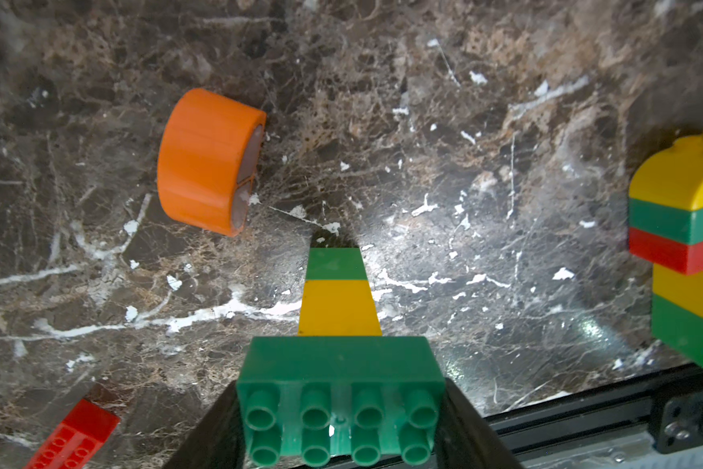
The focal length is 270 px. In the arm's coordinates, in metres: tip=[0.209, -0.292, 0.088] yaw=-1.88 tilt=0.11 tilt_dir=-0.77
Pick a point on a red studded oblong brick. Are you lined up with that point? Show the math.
Red studded oblong brick: at (70, 439)
Where the gripper would land: (337, 395)
Offset right in the image: about -0.187 m
Offset up in the image: about -0.109 m
Image right, in the arm's axes = (cos(yaw), sin(yaw)) = (cos(-1.88), sin(-1.88)) = (-0.304, -0.953)
Image up, in the arm's axes = (-sin(yaw), cos(yaw)) = (0.953, -0.304)
Move = offset right * image right + offset up * image up = -0.187 * (-0.304, -0.953) + (-0.109) * (0.953, -0.304) = (-0.047, 0.211) m
New position = tip + move = (0.209, -0.292) + (-0.047, 0.211) = (0.162, -0.081) m
Length of the move = sqrt((-0.047)^2 + 0.211^2) = 0.216 m
Lined up (within 0.02 m)? 0.216 >= 0.02, so no
